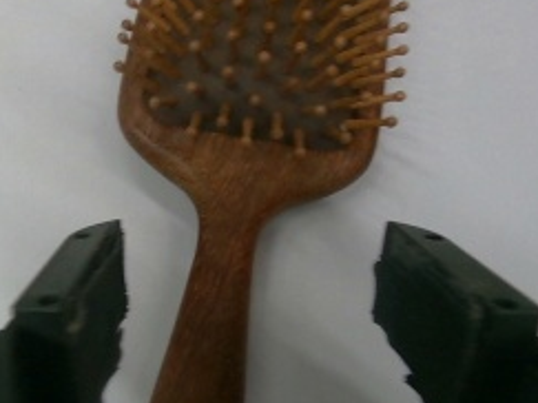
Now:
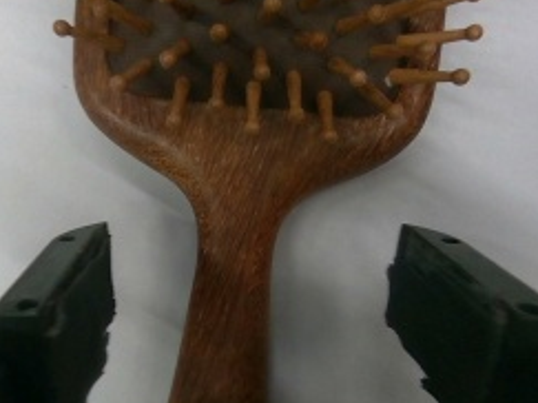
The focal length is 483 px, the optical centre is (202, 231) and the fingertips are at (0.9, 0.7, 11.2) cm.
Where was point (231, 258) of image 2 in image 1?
[223, 244]
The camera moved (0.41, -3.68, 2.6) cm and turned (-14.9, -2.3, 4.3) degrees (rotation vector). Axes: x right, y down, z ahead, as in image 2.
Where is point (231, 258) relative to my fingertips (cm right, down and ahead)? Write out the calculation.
Match in image 1: (223, 244)
Lens distortion: small
Without the rotation = (223, 244) rotated by (14.9, 2.3, -4.3) degrees = (240, 114)
Shift in y = 114 − 258 = -144 px
Pixels from centre = 114 − 231 = -117 px
Depth = (focal length × move down − pixels from centre × move ahead) ÷ shift = (483 × (-3.68) − (-117) × 2.6) ÷ (-144) = (-1777.44 − (-304.2)) ÷ (-144) = -1473.24 ÷ (-144) = 10.2 cm
Right of the camera = (x − centre x) × depth ÷ focal length = (231 − 202) × 10.2 ÷ 483 = 0.6 cm
Down from the camera = (y − centre y) × depth ÷ focal length = (258 − 231) × 10.2 ÷ 483 = 0.6 cm
From the fingertips = (right, down, depth) − fingertips = (0.6, 0.6, 10.2) − (0.9, 0.7, 11.2) = (-0.3, -0.1, -1.0) cm
Between the fingers? yes
